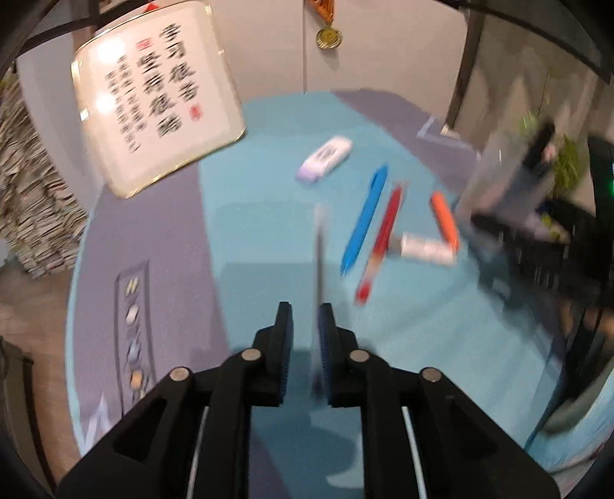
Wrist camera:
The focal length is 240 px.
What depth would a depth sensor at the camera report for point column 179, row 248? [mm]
182
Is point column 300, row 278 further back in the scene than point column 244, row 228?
No.
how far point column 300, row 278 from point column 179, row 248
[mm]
109
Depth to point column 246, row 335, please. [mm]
143
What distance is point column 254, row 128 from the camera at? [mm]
296
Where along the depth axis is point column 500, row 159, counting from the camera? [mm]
122
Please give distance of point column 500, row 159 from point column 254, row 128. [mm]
301
